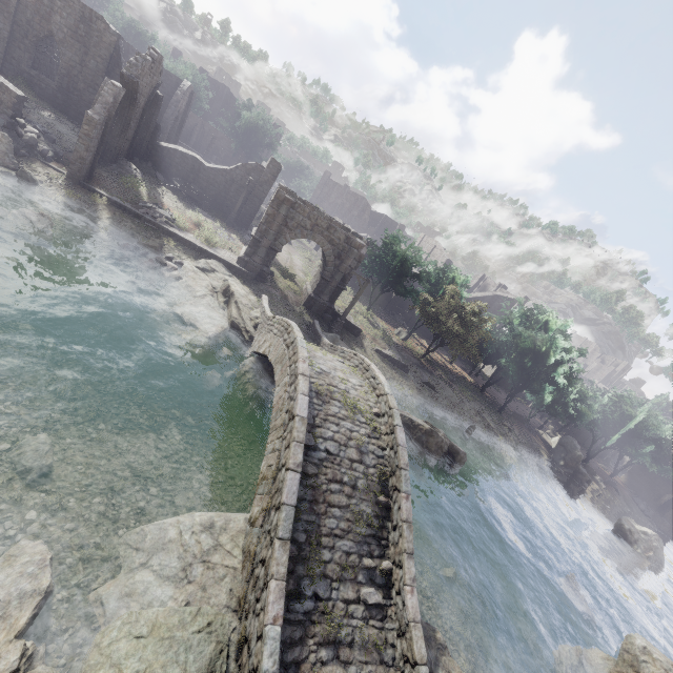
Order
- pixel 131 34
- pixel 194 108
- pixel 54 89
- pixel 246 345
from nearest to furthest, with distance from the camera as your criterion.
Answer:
pixel 246 345, pixel 54 89, pixel 131 34, pixel 194 108

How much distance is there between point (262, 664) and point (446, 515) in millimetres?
14713

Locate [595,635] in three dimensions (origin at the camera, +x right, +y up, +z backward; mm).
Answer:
(14010, -16170, -18188)

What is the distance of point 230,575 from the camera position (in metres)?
7.76

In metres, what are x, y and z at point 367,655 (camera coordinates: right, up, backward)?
(0.70, -7.18, -7.57)

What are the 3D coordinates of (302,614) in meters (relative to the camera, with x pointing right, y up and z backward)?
(-0.74, -6.03, -7.30)

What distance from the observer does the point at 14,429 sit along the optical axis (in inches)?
351

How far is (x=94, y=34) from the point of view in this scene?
2433cm

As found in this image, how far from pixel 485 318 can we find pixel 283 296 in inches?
800

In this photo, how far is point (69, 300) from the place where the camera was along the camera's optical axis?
561 inches

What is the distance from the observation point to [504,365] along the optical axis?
124ft

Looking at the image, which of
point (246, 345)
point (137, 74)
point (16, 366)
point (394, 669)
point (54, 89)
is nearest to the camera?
point (394, 669)

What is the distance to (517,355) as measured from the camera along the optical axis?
39531mm

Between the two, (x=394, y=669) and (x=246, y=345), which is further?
(x=246, y=345)

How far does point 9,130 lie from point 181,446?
66.7 ft

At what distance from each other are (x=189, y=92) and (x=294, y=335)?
35.4 metres

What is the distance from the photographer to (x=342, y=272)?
24922 millimetres

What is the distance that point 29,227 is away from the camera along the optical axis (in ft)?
49.2

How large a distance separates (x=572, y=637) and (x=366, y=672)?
1676 cm

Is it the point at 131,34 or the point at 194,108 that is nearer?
the point at 131,34

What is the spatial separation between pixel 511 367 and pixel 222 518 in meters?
36.8

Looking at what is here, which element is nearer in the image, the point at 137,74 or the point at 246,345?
the point at 246,345

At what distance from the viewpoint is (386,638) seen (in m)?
8.03
